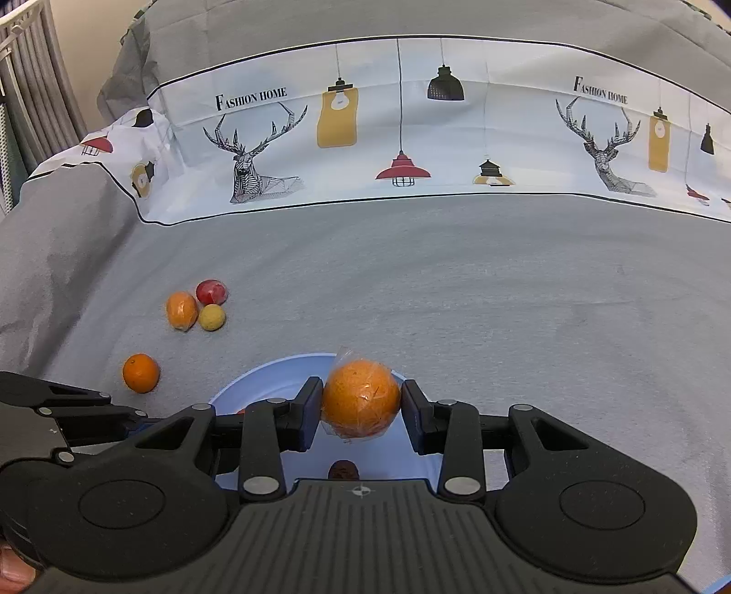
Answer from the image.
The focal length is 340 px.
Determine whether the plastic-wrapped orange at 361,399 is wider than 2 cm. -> Yep.
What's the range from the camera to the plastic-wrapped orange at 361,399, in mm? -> 127 mm.
